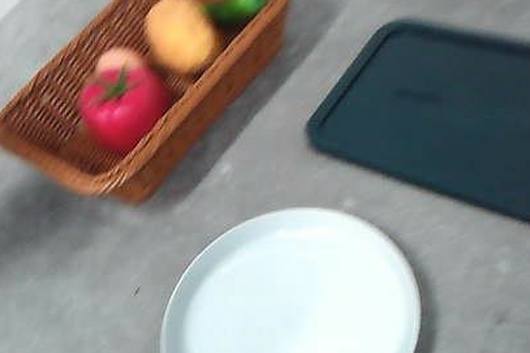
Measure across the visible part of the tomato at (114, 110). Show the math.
Actual span: about 8.0 cm
Endpoints: (92, 133), (152, 72)
Span in pixels = sqrt((152 - 92)^2 + (133 - 72)^2) = 86 px
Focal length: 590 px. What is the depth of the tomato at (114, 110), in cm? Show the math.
Depth = focal length * actual span / span in pixels = 590 * 8.0 / 86 = 54.9 cm
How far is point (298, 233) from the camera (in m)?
0.454
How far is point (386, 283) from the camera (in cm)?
41.0
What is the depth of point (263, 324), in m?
0.425
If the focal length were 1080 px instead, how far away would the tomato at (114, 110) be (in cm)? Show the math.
Depth = focal length * actual span / span in pixels = 1080 * 8.0 / 86 = 100.5 cm
